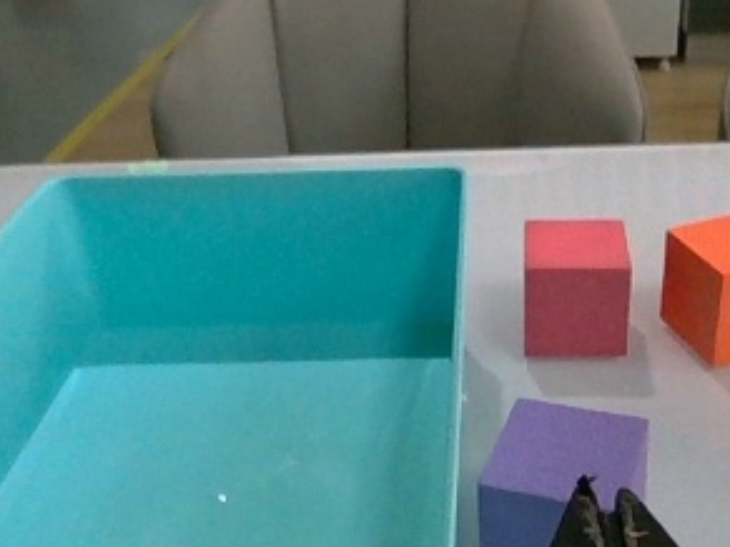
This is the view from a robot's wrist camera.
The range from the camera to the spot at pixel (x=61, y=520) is 49 cm.
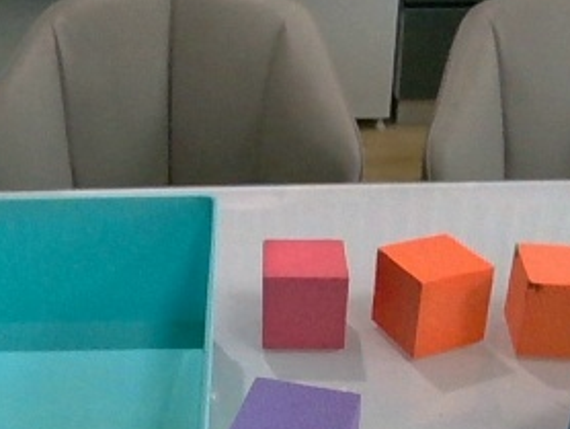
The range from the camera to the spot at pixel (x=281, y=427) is 40 cm.
